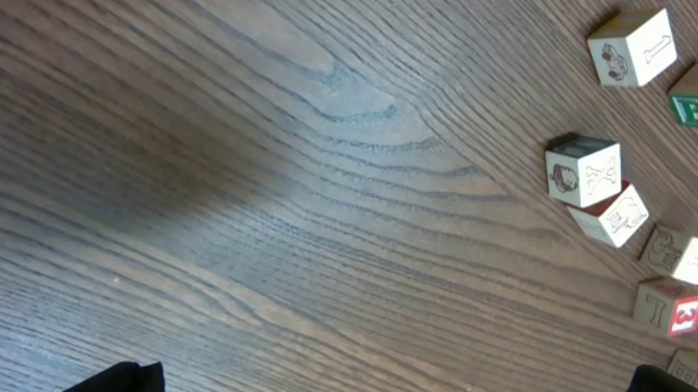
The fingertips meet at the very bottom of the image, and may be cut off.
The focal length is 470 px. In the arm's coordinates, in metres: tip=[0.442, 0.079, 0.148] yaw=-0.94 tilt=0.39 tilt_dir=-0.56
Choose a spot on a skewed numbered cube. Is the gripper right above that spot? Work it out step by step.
Skewed numbered cube: at (630, 45)
Spot straight below the gripper: (264, 202)
Error right in the picture ≈ 0.190 m
Error up in the picture ≈ 0.078 m
Picture right, in the arm's axes = (cos(yaw), sin(yaw)) = (cos(-0.94), sin(-0.94)) = (0.590, -0.808)
Picture up, in the arm's axes = (-sin(yaw), cos(yaw)) = (0.808, 0.590)
Move = error right × picture right + error up × picture up = 0.190 × (0.590, -0.808) + 0.078 × (0.808, 0.590) = (0.175, -0.108) m
Goal = tip + move = (0.442, 0.079) + (0.175, -0.108) = (0.617, -0.029) m
Distance to move = √(0.175² + (-0.108)²) = 0.206 m
Lined up (within 0.02 m)? 0.206 ≥ 0.02, so no
